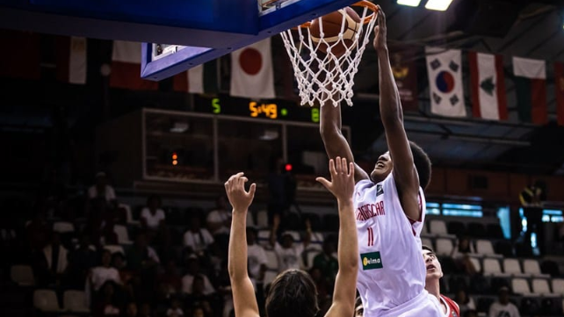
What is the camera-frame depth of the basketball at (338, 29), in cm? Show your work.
Opposite edges: (312, 41), (361, 21)
Actual span across the view ≈ 31.2 cm
Span in pixels = √((361 − 312)² + (41 − 21)²) = 53 px
Focal length ≈ 930 px
Depth = focal length × actual span ÷ span in pixels = 930 × 31.2 ÷ 53 = 547.5 cm
